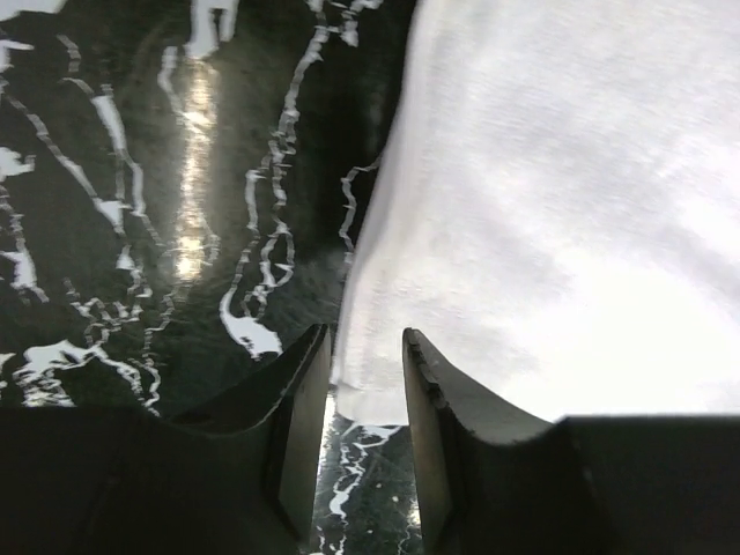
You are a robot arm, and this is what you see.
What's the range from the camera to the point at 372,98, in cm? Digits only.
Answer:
15.1
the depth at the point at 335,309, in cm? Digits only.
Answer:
18.7
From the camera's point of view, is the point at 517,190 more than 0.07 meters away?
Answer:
yes
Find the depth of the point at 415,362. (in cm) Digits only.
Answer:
10.9
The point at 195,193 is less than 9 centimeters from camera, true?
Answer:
no
